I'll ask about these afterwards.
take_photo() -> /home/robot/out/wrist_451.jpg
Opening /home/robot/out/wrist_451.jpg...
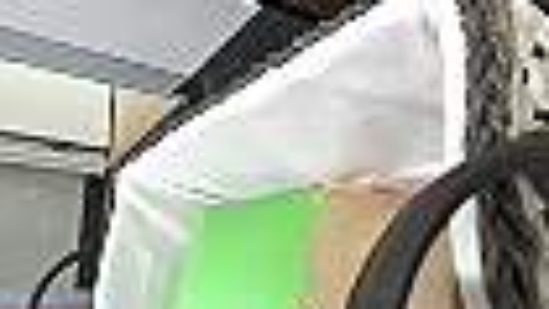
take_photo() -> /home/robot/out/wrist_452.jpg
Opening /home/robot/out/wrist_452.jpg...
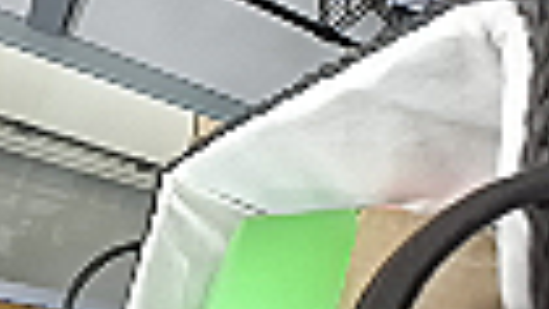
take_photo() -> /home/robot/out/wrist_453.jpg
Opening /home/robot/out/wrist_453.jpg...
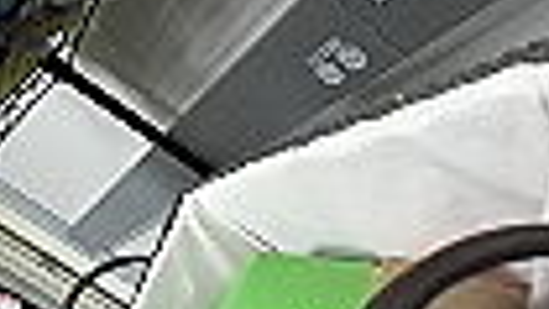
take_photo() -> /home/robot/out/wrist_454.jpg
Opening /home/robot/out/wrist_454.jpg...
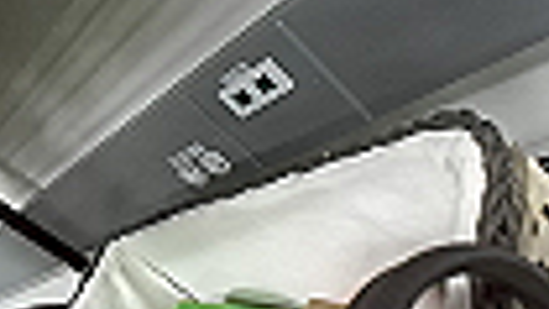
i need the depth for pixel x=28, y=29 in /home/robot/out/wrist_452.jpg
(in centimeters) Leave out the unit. 164.2
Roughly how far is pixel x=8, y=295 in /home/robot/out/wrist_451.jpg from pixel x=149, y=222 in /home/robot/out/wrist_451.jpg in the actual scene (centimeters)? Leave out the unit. 111.2
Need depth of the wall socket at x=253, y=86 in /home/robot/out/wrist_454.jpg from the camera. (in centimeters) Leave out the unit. 38.2
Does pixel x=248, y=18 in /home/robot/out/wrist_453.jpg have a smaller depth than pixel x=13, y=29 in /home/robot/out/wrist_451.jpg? Yes.
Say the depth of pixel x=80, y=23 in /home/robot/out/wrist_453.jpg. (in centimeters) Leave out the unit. 66.4
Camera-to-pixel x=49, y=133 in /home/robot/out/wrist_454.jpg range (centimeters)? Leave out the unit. 60.8
